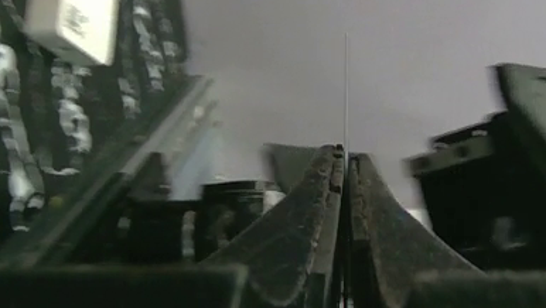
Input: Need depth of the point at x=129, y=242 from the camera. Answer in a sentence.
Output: Measured from the camera, the point at x=129, y=242 is 0.507 m away.
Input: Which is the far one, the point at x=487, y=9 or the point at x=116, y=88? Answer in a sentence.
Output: Between the point at x=116, y=88 and the point at x=487, y=9, the one that lies farther from the camera is the point at x=487, y=9.
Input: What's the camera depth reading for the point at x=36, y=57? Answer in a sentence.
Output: The distance between the lens and the point at x=36, y=57 is 0.411 m.
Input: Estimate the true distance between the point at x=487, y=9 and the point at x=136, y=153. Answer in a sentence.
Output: The direct distance between the point at x=487, y=9 and the point at x=136, y=153 works out to 0.408 m.
